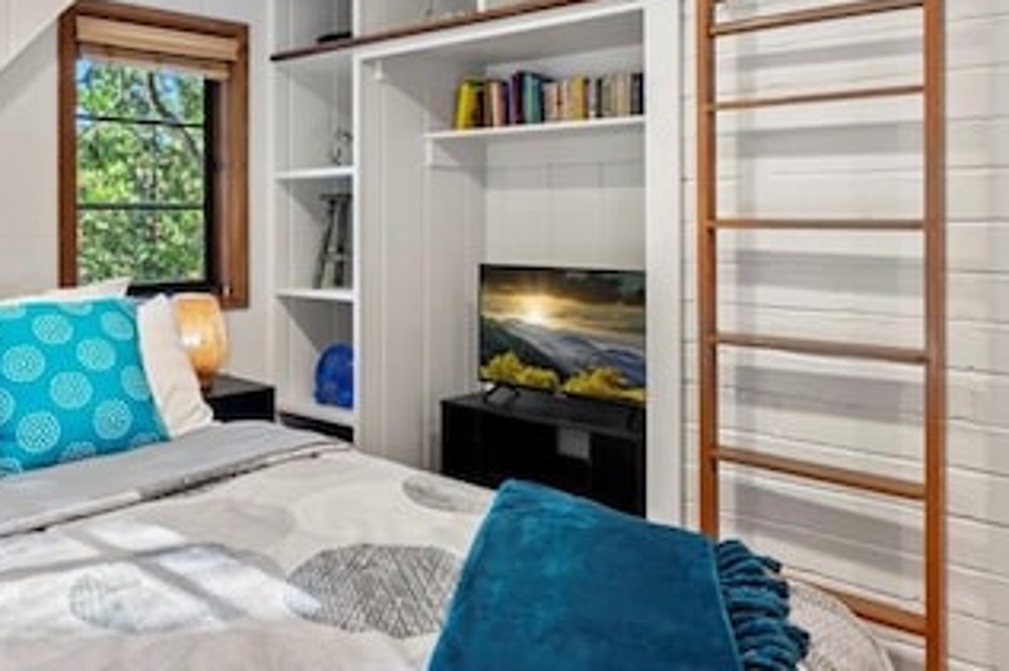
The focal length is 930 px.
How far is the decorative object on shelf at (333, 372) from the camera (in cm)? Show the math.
Opposite edges: (337, 342), (337, 409)
Physical size ≈ 27.3 cm
Size in pixels = 409 - 342 = 67 px
Depth = focal length · physical size / size in pixels = 930 · 27.3 / 67 = 378.9 cm
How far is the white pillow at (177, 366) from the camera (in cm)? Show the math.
Opposite edges: (146, 300), (190, 433)
Physical size ≈ 35.4 cm
Size in pixels = √((190 - 146)² + (433 - 300)²) = 140 px
Depth = focal length · physical size / size in pixels = 930 · 35.4 / 140 = 235.2 cm
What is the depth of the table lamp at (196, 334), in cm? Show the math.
Opposite edges: (189, 292), (211, 387)
Physical size ≈ 32.8 cm
Size in pixels = √((211 - 189)² + (387 - 292)²) = 98 px
Depth = focal length · physical size / size in pixels = 930 · 32.8 / 98 = 311.3 cm
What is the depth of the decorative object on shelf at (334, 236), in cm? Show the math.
Opposite edges: (336, 194), (330, 288)
Physical size ≈ 40.6 cm
Size in pixels = √((336 - 330)² + (288 - 194)²) = 94 px
Depth = focal length · physical size / size in pixels = 930 · 40.6 / 94 = 401.7 cm
